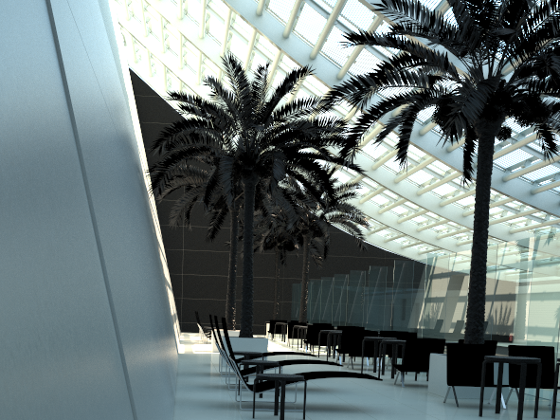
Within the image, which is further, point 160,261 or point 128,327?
point 160,261

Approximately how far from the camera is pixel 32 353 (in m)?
1.93

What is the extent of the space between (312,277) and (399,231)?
727cm

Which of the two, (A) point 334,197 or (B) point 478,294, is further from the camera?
(A) point 334,197

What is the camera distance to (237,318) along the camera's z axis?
4316 centimetres

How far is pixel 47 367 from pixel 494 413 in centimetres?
966

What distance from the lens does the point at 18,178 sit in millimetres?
2325

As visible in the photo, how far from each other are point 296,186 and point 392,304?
36.3 feet

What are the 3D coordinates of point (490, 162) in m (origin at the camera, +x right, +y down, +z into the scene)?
(3.29, -0.69, 13.72)

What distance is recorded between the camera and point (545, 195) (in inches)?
1024

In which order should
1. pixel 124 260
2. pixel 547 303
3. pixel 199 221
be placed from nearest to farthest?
pixel 124 260 → pixel 547 303 → pixel 199 221

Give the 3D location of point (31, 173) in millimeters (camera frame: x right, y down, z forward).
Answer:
(-755, -107, 2593)

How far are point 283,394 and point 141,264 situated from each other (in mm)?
2148

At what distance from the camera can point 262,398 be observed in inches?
457

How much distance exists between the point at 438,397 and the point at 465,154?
482 cm

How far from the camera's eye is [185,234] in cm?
4334

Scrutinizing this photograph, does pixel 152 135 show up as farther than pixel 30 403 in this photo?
Yes

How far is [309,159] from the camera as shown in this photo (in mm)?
18914

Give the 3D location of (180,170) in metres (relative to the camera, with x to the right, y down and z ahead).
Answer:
(-2.79, -1.07, 24.07)

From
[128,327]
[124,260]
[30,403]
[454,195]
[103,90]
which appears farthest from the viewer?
[454,195]

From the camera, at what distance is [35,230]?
2.41 metres

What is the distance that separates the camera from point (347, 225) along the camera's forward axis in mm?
32799

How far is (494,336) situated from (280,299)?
28.2 meters
